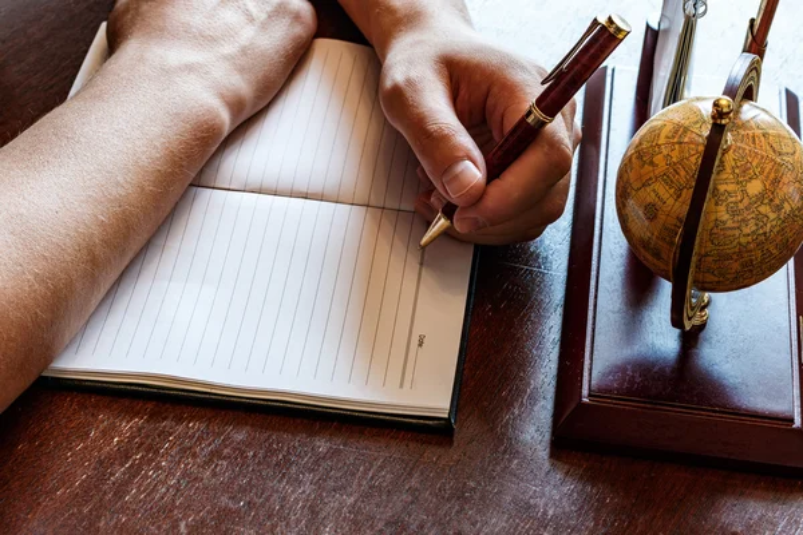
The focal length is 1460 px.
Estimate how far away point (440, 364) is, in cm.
68.7
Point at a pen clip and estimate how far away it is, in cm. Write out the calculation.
Position in the image: (573, 51)
Edge pixels: (544, 84), (600, 20)
Size in pixels = sqrt((600 - 544)^2 + (84 - 20)^2) = 85 px
True size: about 3.6 cm
Distance = focal length * true size / size in pixels = 1460 * 3.6 / 85 = 61.8 cm
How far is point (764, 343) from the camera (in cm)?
68.8
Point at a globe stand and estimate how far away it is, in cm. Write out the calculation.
Position in the image: (708, 165)
Edge pixels: (676, 328), (746, 52)
Size in pixels = sqrt((746 - 676)^2 + (328 - 52)^2) = 285 px
True size: about 12.1 cm
Distance = focal length * true size / size in pixels = 1460 * 12.1 / 285 = 62.0 cm
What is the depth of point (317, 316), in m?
0.70
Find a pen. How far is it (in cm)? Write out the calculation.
Position in the image: (545, 103)
Edge pixels: (422, 248), (620, 18)
Size in pixels = sqrt((620 - 422)^2 + (248 - 18)^2) = 303 px
True size: about 13.4 cm
Distance = focal length * true size / size in pixels = 1460 * 13.4 / 303 = 64.6 cm
